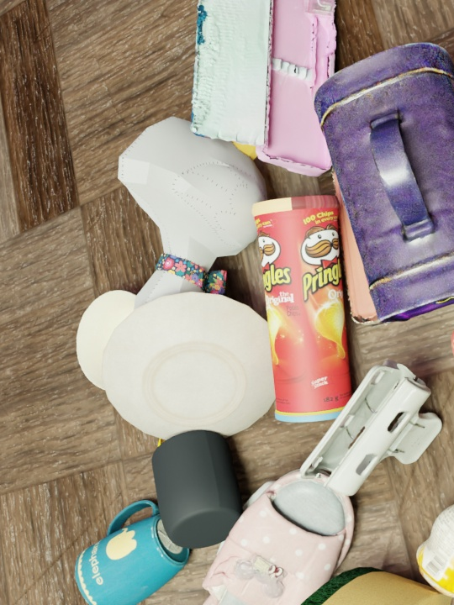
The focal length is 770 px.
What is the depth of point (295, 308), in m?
0.723
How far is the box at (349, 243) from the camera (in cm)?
78.8
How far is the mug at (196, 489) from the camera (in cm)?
81.9
